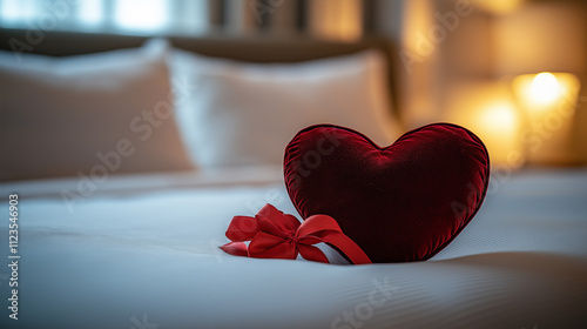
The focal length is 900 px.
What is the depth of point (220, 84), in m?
2.702
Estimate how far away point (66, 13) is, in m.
3.244
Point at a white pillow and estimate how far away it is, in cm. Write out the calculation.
Location: (276, 105)
Edges: (177, 114), (386, 93)
Size in pixels = √((386 - 177)² + (114 - 93)²) = 210 px
True size ≈ 64.3 cm
Distance = focal length · true size / size in pixels = 900 · 64.3 / 210 = 275.6 cm
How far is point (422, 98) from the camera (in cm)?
377.8
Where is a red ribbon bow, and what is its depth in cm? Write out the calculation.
Location: (288, 237)
Edges: (227, 232), (368, 256)
Size in pixels = √((368 - 227)² + (256 - 232)²) = 143 px
True size ≈ 20.2 cm
Distance = focal length · true size / size in pixels = 900 · 20.2 / 143 = 127.1 cm
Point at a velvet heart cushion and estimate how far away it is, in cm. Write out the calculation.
Location: (390, 187)
Edges: (284, 173), (484, 194)
Size in pixels = √((484 - 284)² + (194 - 173)²) = 201 px
True size ≈ 27.9 cm
Distance = focal length · true size / size in pixels = 900 · 27.9 / 201 = 124.9 cm
